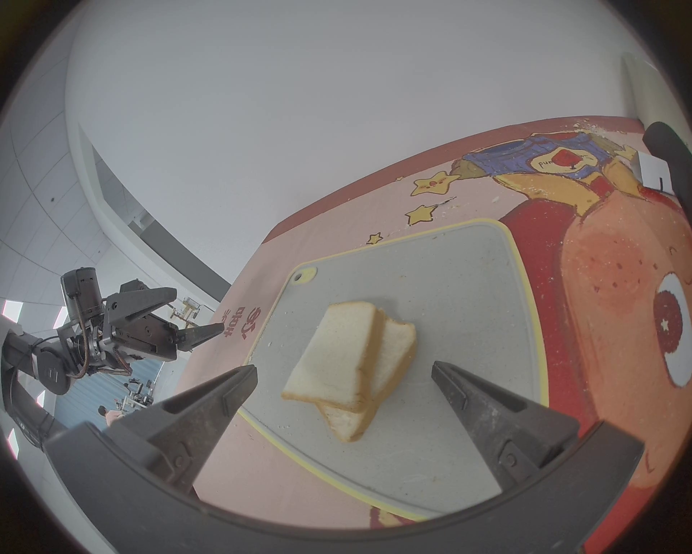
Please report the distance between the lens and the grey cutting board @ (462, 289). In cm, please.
11.2 cm

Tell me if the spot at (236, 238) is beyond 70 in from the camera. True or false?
False

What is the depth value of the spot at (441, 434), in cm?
6.8 cm

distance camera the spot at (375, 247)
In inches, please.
7.7 in

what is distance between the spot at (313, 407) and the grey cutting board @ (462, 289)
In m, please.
0.132 m

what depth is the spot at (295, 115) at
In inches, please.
12.3 in

